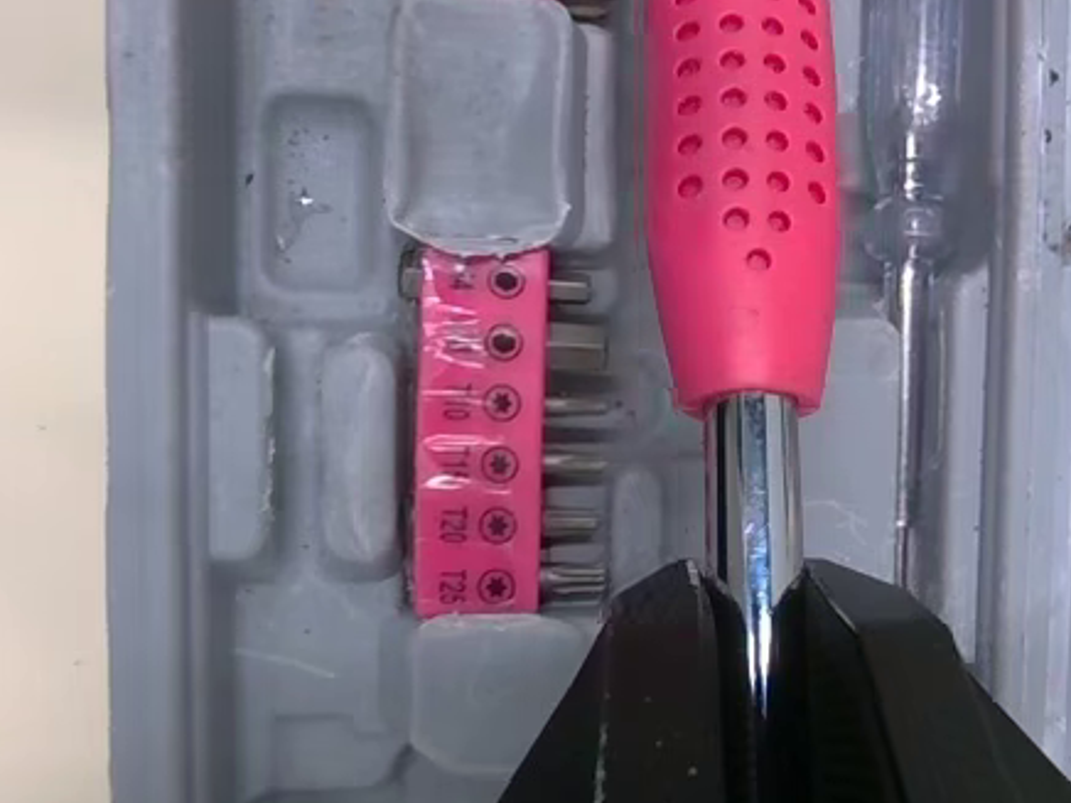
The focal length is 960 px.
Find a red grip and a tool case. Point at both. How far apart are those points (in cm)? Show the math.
Red grip: pixel (740, 175), depth ≈ 9.9 cm
Tool case: pixel (315, 740), depth ≈ 12.4 cm
Difference across the image ≈ 8.3 cm
Depth difference = 12.4 - 9.9 = 2.5 cm
Distance = √(difference across the image² + depth difference²) = √(8.3² + 2.5²) = 8.7 cm
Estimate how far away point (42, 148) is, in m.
0.123
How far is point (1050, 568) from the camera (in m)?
0.130
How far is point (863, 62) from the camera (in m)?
0.132
